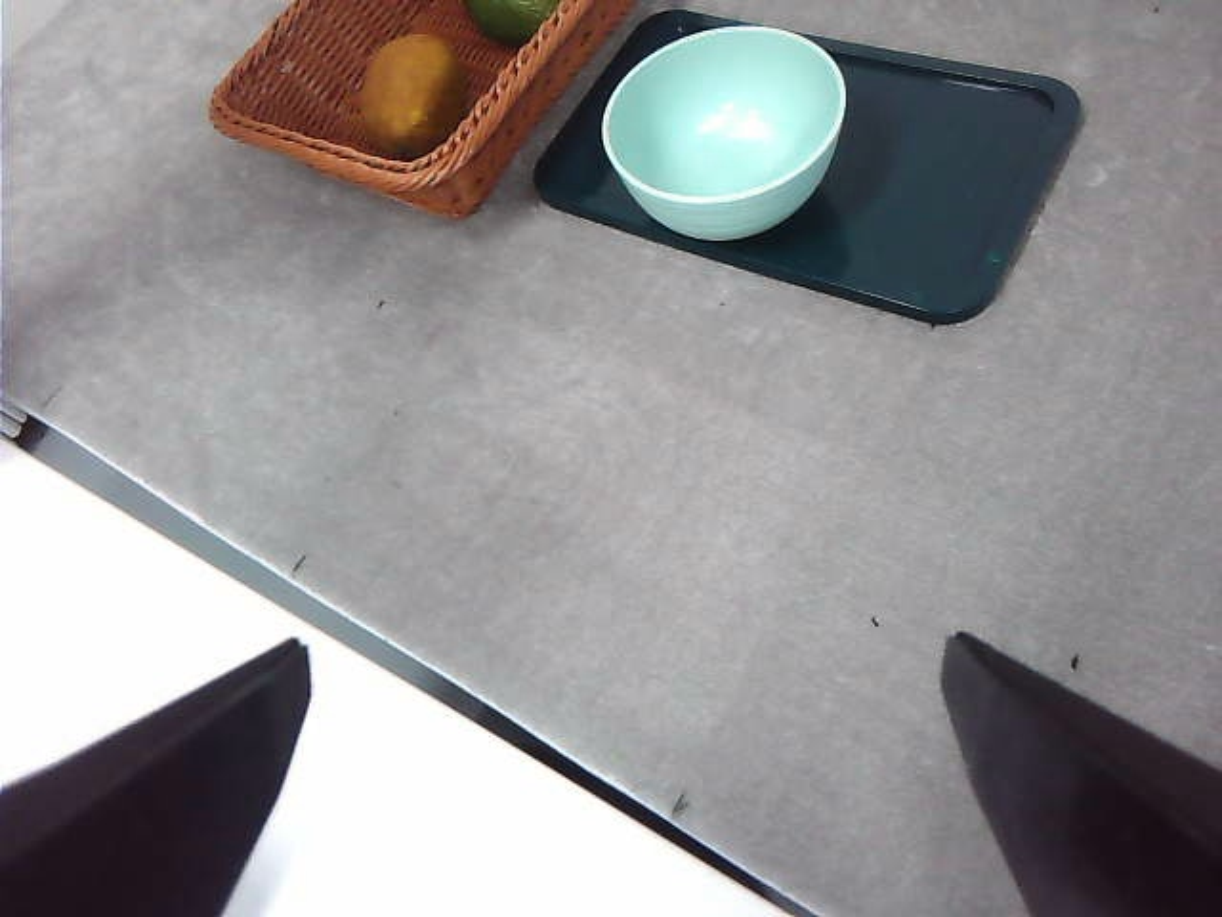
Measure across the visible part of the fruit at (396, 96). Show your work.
Actual size: about 6.0 cm
Opposite edges: (359, 96), (464, 96)
Size in pixels = 464 - 359 = 105 px
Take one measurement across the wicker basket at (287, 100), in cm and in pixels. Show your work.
Actual size: about 19.7 cm
Opposite edges: (210, 107), (547, 107)
Size in pixels = 547 - 210 = 337 px
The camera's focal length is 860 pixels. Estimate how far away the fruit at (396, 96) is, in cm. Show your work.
Distance from the camera = focal length * actual size / size in pixels = 860 * 6.0 / 105 = 49.1 cm
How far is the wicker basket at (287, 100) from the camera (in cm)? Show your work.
Distance from the camera = focal length * actual size / size in pixels = 860 * 19.7 / 337 = 50.3 cm
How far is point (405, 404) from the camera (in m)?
0.456
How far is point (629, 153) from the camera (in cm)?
44.0
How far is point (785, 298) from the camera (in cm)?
43.7
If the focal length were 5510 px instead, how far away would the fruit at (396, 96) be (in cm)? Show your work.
Distance from the camera = focal length * actual size / size in pixels = 5510 * 6.0 / 105 = 314.9 cm
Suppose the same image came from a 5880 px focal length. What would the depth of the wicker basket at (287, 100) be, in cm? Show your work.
Distance from the camera = focal length * actual size / size in pixels = 5880 * 19.7 / 337 = 343.7 cm
